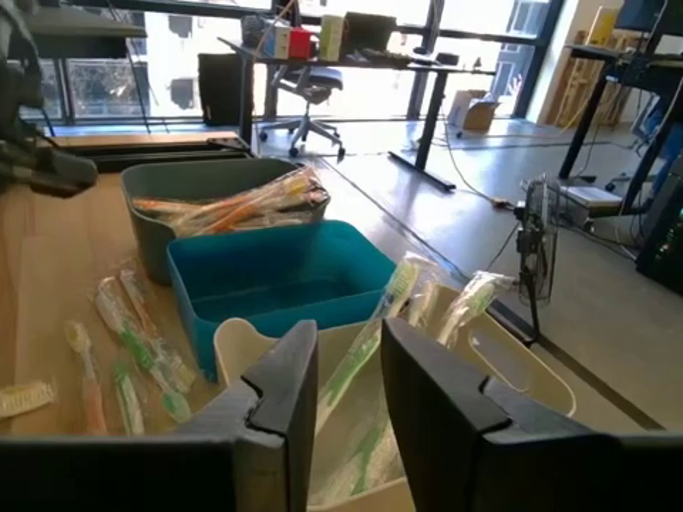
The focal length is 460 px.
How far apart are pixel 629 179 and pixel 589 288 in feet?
4.99

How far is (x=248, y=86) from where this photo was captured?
241.2 cm

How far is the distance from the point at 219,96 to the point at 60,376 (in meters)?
3.40

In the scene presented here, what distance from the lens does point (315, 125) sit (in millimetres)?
3525

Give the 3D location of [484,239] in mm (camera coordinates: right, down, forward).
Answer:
(777, -90, 2583)

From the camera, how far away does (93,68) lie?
3228 millimetres

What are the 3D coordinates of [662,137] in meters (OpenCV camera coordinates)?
(1.763, -0.656, 2.641)

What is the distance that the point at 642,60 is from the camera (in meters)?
2.50

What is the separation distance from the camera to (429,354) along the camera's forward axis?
84 millimetres

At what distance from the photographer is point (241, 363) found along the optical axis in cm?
29.6

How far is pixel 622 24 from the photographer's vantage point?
2.67 meters

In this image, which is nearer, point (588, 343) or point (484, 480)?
point (484, 480)

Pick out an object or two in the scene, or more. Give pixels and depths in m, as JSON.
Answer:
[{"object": "pale bin", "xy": [517, 354], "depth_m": 0.312}]

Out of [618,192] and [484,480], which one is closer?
[484,480]

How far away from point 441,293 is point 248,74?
7.608 ft

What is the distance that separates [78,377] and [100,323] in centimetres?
6.2

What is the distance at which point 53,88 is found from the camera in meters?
3.14

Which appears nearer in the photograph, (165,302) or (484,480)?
(484,480)
